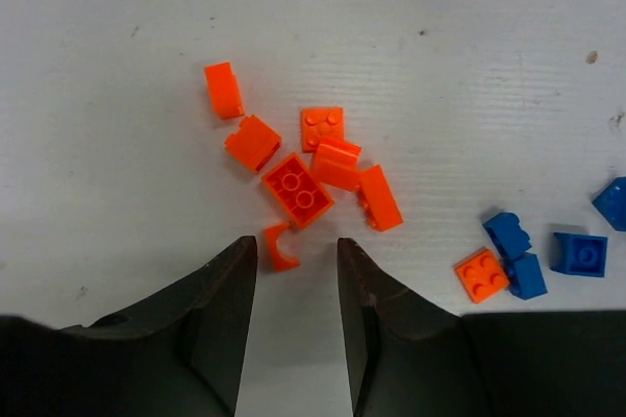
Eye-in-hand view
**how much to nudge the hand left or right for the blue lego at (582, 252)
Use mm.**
109 mm to the right

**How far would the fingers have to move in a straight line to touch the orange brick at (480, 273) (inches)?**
2.8 in

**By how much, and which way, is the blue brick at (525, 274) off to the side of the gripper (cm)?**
8.5 cm to the right

